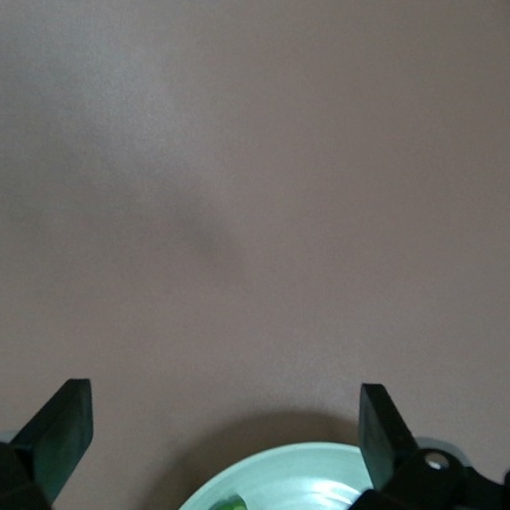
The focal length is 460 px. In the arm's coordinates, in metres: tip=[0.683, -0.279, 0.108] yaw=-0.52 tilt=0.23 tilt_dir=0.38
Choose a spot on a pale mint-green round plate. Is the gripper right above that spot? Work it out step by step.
Pale mint-green round plate: pixel (300, 475)
Spot straight below the gripper: (212, 352)
Offset right in the picture ≈ 0.050 m
Offset up in the picture ≈ -0.074 m
Picture right, in the arm's axes = (cos(yaw), sin(yaw)) = (cos(-0.52), sin(-0.52)) = (0.868, -0.497)
Picture up, in the arm's axes = (-sin(yaw), cos(yaw)) = (0.497, 0.868)
Move = offset right · picture right + offset up · picture up = 0.050 · (0.868, -0.497) + (-0.074) · (0.497, 0.868) = (0.007, -0.089) m
Goal = tip + move = (0.683, -0.279) + (0.007, -0.089) = (0.690, -0.368) m
Distance to move = √(0.007² + (-0.089)²) = 0.089 m
Lined up (within 0.02 m)? 0.089 ≥ 0.02, so no
